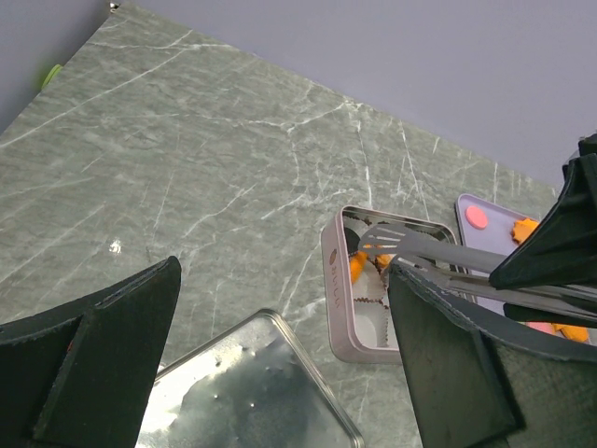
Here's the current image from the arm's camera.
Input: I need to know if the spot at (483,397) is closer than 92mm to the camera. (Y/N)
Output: Y.
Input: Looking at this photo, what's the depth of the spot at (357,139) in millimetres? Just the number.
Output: 639
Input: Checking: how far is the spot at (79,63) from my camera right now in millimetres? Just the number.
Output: 497
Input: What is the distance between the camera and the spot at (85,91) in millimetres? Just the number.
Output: 477
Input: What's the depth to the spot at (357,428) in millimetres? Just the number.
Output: 383
